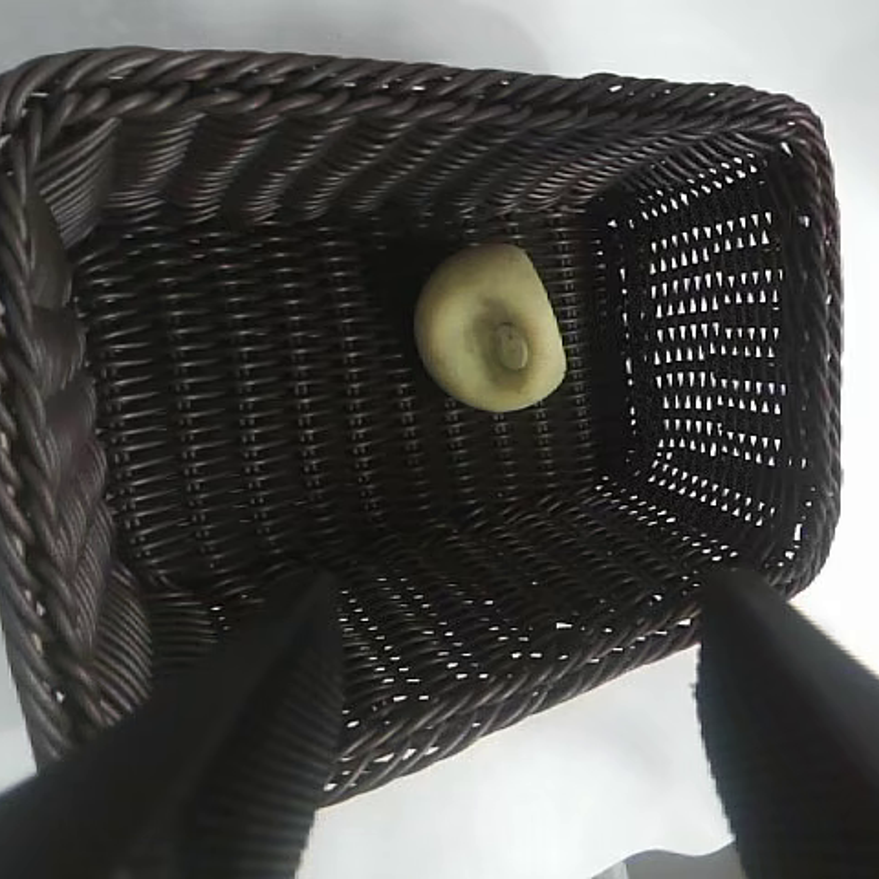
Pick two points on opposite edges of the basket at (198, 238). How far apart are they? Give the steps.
Real size ≈ 19.2 cm
Opposite edges: (390, 63), (390, 779)
Apparent size = 779 − 63 = 716 px
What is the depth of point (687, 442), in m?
0.410
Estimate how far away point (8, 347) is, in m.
0.203
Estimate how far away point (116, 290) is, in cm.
30.1
